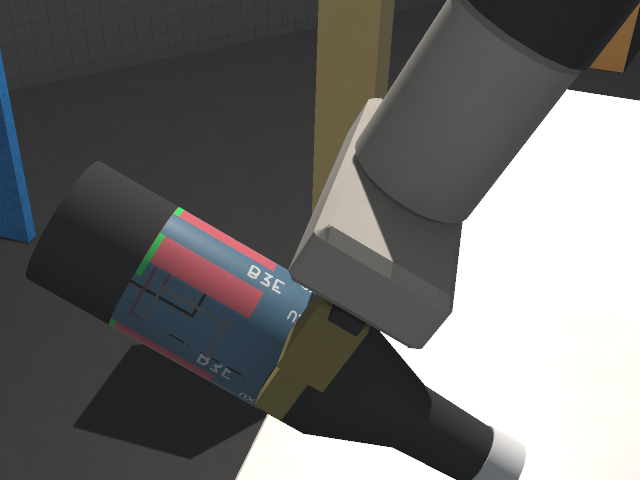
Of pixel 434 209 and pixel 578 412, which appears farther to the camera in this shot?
pixel 578 412

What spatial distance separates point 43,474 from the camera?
155.4 cm

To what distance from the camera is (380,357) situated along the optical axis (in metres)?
0.377

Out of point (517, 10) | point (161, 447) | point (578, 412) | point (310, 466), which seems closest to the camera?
point (517, 10)

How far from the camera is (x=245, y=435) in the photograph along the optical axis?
1643 millimetres

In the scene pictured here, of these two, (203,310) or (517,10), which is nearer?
(517,10)

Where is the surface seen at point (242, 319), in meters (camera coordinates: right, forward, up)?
(-0.032, 0.360, -0.033)

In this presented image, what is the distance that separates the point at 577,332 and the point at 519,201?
8.57 inches

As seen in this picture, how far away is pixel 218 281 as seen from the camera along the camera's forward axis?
1.185 ft

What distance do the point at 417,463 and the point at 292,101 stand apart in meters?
2.235

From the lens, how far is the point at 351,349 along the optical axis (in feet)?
1.040

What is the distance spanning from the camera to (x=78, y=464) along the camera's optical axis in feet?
5.166

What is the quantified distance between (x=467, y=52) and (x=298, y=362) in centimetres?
12.7

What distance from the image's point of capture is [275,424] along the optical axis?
26.87 inches

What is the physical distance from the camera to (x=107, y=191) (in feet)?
1.189

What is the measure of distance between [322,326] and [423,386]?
0.097 meters

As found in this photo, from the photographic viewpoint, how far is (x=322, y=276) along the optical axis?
293 millimetres

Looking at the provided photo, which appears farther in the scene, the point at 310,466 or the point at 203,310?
the point at 310,466

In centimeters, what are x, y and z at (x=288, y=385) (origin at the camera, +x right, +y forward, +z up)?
(-1.3, 34.5, -5.8)

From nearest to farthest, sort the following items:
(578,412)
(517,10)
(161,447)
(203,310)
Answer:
(517,10)
(203,310)
(578,412)
(161,447)

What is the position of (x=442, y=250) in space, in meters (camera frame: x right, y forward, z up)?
(0.044, 0.312, -0.004)

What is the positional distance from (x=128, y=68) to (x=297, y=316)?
274.5 cm

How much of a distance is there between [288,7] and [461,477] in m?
2.976
